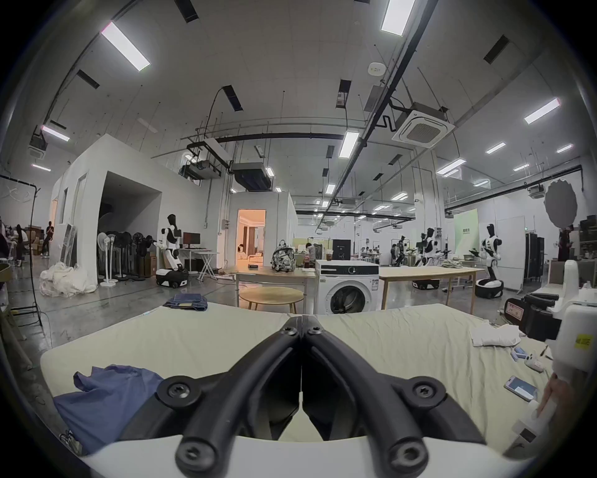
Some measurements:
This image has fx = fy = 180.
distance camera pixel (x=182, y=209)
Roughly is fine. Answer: Somewhere near 498 centimeters.
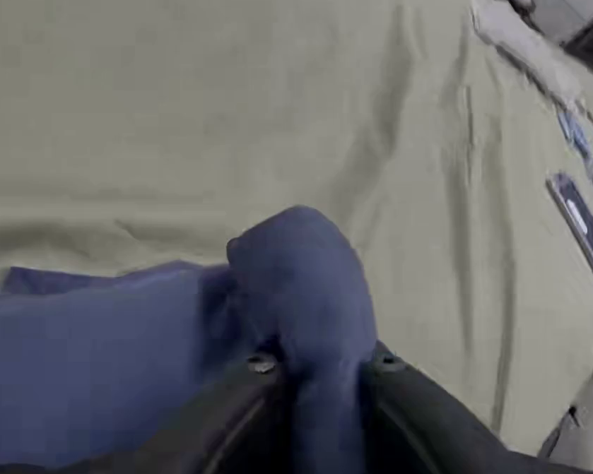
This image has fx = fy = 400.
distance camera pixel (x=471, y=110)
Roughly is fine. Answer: Somewhere near 41 centimeters.
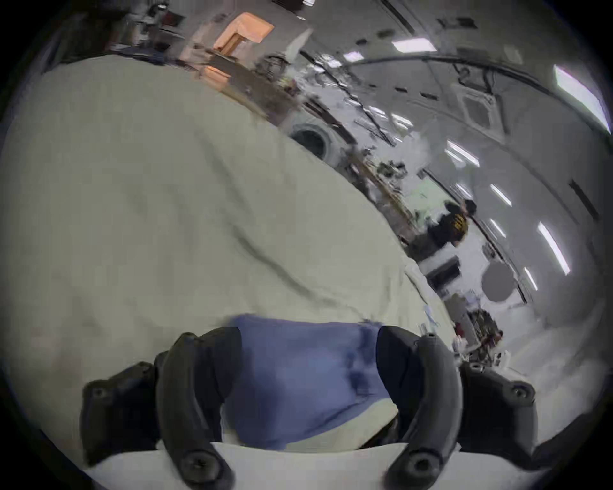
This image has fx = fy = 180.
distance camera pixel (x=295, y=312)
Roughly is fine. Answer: Somewhere near 23 centimeters.
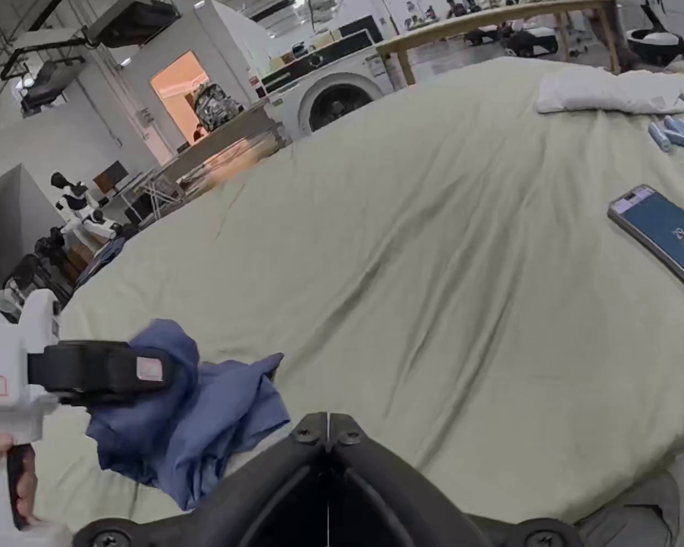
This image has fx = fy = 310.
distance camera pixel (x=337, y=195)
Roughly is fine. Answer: Somewhere near 53 centimeters.
